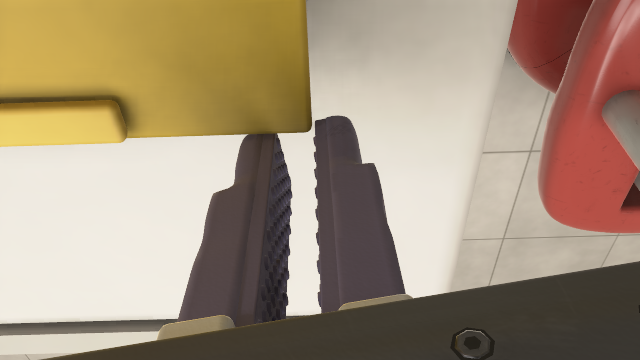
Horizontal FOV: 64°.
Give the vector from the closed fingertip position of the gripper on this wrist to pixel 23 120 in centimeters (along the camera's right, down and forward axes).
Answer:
(-7.0, -0.7, -2.2)

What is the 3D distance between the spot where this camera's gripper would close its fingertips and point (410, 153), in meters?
0.068

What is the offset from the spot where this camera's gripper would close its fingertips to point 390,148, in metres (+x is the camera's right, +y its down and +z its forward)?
(0.033, -0.004, 0.052)

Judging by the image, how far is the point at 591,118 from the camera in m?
0.635

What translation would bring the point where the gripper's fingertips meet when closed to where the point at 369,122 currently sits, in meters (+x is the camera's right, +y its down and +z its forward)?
(0.024, -0.014, 0.044)

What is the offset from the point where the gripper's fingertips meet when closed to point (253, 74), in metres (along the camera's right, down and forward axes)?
(-0.012, -0.018, -0.023)

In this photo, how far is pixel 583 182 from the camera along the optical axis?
2.318ft

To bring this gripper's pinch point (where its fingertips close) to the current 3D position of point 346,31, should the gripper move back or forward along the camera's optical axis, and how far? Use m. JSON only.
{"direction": "forward", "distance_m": 0.019}

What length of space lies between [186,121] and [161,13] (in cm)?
3.0

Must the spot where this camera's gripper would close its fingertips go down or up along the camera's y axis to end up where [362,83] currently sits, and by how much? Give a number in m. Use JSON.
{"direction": "up", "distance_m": 0.026}

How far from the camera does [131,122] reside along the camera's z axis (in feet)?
0.455

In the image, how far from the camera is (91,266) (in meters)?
0.252

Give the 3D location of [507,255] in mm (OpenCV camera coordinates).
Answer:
(516, 208, 1423)

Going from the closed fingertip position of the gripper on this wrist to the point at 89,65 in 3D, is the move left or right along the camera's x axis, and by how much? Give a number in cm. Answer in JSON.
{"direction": "left", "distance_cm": 5.2}

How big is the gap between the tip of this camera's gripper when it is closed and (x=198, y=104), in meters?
0.034

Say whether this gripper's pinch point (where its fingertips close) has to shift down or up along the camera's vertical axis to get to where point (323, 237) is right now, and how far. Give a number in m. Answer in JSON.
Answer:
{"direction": "down", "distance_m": 0.019}

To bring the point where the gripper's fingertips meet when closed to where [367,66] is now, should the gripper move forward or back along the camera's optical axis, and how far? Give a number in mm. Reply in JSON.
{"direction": "forward", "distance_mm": 28}

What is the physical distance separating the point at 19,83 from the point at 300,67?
0.233 ft

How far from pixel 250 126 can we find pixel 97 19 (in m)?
0.045

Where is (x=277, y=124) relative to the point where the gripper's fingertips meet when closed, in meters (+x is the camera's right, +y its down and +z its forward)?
(-0.006, -0.007, -0.013)
